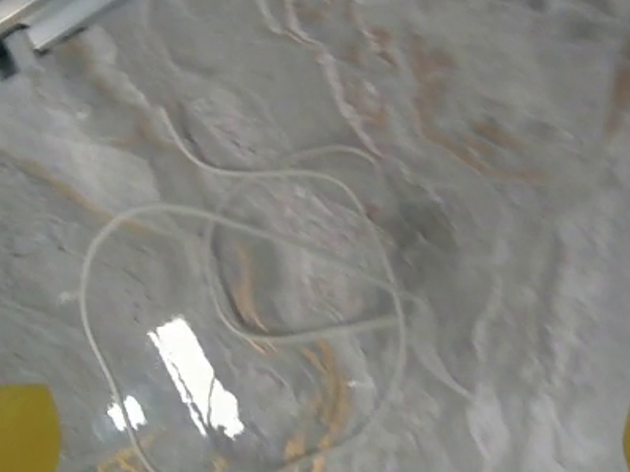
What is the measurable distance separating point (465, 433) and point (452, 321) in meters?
0.037

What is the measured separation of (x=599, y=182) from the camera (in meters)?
0.200

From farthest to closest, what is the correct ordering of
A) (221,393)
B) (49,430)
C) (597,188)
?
1. (221,393)
2. (597,188)
3. (49,430)

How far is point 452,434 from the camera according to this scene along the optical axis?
208 mm

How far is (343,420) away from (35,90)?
0.165 m

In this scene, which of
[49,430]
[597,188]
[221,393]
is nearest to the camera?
[49,430]

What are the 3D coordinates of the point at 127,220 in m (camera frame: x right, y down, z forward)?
(-0.068, -0.006, 0.226)

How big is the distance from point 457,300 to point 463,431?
1.69 inches

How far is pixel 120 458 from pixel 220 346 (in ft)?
0.177

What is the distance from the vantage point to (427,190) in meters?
0.209

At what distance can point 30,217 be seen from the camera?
0.760ft

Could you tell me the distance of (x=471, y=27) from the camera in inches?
8.11

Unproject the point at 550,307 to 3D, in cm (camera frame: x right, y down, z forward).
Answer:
(7.7, 2.3, 20.3)

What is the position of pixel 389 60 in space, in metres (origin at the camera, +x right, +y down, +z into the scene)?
(0.026, -0.061, 0.210)

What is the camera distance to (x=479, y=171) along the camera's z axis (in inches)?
8.11

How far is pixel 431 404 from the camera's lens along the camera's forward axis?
0.685ft

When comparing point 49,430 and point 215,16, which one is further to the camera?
point 215,16

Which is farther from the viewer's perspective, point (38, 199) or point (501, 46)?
point (38, 199)

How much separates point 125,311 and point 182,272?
0.084 feet

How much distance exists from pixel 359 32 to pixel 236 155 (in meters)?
0.061

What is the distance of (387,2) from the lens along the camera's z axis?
8.29 inches

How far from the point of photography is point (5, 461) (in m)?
0.085

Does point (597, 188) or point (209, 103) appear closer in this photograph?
point (597, 188)
